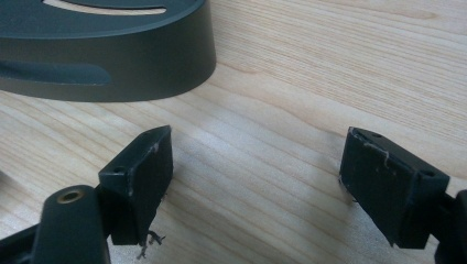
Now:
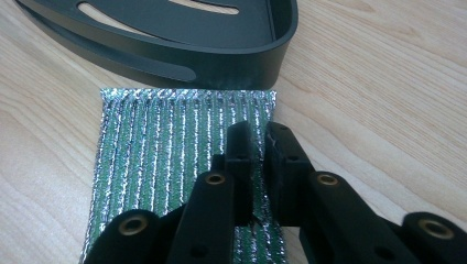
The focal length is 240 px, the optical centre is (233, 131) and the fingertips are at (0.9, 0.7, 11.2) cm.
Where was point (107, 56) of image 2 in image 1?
[8, 75]
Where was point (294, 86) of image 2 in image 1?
[236, 70]
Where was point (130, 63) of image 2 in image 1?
[31, 76]
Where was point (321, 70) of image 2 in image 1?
[263, 49]
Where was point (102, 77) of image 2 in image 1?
[13, 103]
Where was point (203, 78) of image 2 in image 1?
[121, 77]
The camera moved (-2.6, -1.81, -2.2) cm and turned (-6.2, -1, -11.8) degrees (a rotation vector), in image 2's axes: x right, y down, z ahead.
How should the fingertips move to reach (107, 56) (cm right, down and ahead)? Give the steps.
Match in image 1: (8, 75)
Lens distortion: small
With the camera's turn undone = (8, 75) rotated by (6.2, 1, 11.8) degrees = (26, 2)
Disparity in x = 26 - 107 = -81 px
Pixels from centre = 26 - 233 = -207 px
Depth = (focal length · move right - pixels from centre · move ahead) / disparity = (240 · (-2.6) - (-207) · (-2.2)) / (-81) = (-624 - 455.4) / (-81) = -1079.4 / (-81) = 13.3 cm
Right of the camera = (x - centre x) · depth / focal length = (107 - 233) · 13.3 / 240 = -7.0 cm
Down from the camera = (y - centre y) · depth / focal length = (56 - 131) · 13.3 / 240 = -4.2 cm
From the fingertips = (right, down, depth) - fingertips = (-7.0, -4.2, 13.3) - (0.9, 0.7, 11.2) = (-7.9, -4.9, 2.1) cm
If I closed now, would that point be between the fingertips? no
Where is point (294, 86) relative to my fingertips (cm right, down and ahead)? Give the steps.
Match in image 1: (236, 70)
Lens distortion: small
With the camera's turn undone = (236, 70) rotated by (6.2, 1, 11.8) degrees = (256, 44)
Disparity in y = 44 - 86 = -42 px
Pixels from centre = 44 - 131 = -87 px
Depth = (focal length · move down - pixels from centre · move ahead) / disparity = (240 · (-1.81) - (-87) · (-2.2)) / (-42) = (-434.4 - 191.4) / (-42) = -625.8 / (-42) = 14.9 cm
Right of the camera = (x - centre x) · depth / focal length = (294 - 233) · 14.9 / 240 = 3.8 cm
Down from the camera = (y - centre y) · depth / focal length = (86 - 131) · 14.9 / 240 = -2.8 cm
From the fingertips = (right, down, depth) - fingertips = (3.8, -2.8, 14.9) - (0.9, 0.7, 11.2) = (2.9, -3.5, 3.7) cm
If I closed now, would that point be between the fingertips? no
